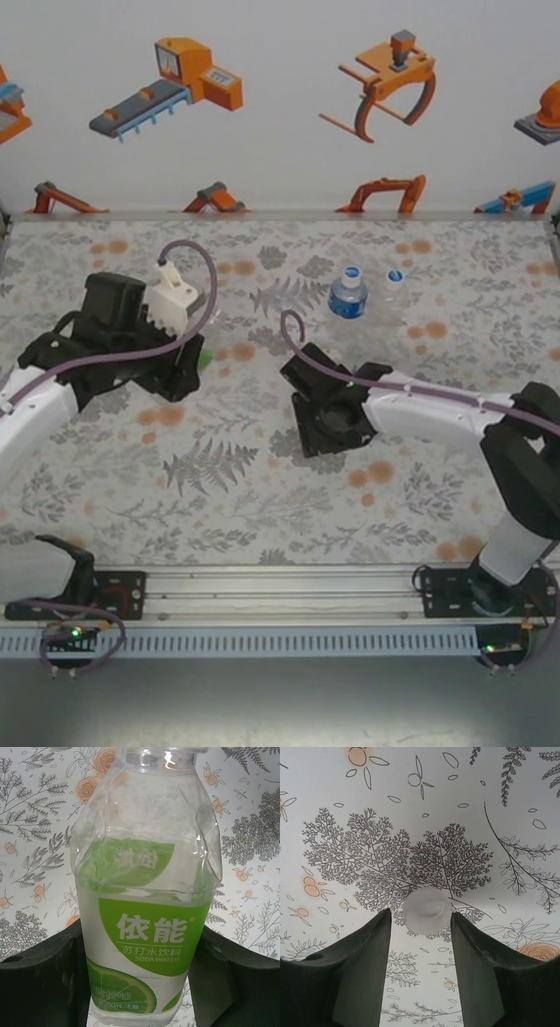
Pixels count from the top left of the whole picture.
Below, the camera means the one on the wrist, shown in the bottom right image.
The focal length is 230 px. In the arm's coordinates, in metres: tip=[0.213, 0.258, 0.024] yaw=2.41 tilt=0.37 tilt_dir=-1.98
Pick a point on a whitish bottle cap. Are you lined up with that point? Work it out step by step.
Whitish bottle cap: pixel (426, 910)
Spot straight below the gripper: (421, 910)
Offset right in the picture ≈ 0.003 m
Offset up in the picture ≈ 0.000 m
Picture right, in the arm's axes = (cos(yaw), sin(yaw)) = (cos(2.41), sin(2.41)) = (-0.744, 0.668)
Picture up, in the arm's axes = (-sin(yaw), cos(yaw)) = (-0.668, -0.744)
Move = offset right × picture right + offset up × picture up = 0.003 × (-0.744, 0.668) + 0.000 × (-0.668, -0.744) = (-0.002, 0.002) m
New position = tip + move = (0.213, 0.258) + (-0.002, 0.002) = (0.211, 0.260) m
Distance to move = √((-0.002)² + 0.002²) = 0.003 m
Lined up (within 0.02 m)? 0.003 < 0.02, so yes
